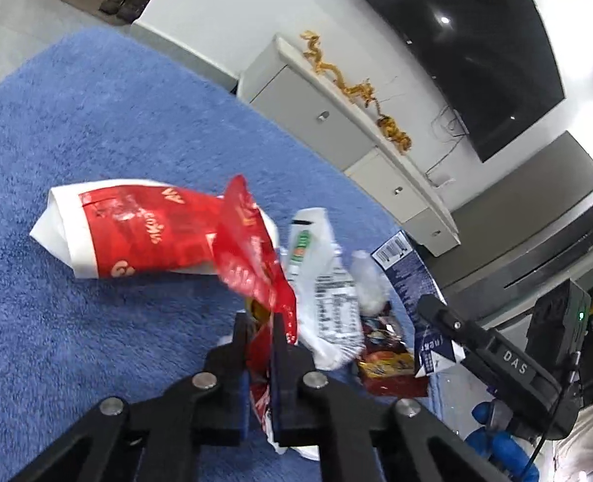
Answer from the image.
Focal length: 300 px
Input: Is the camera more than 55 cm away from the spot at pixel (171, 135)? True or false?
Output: False
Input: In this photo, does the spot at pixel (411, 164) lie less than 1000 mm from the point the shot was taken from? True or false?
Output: False
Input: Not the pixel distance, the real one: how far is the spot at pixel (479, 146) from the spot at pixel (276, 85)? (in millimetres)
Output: 1372 mm
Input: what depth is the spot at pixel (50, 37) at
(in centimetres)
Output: 68.1 cm
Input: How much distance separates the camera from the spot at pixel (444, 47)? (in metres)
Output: 1.127 m
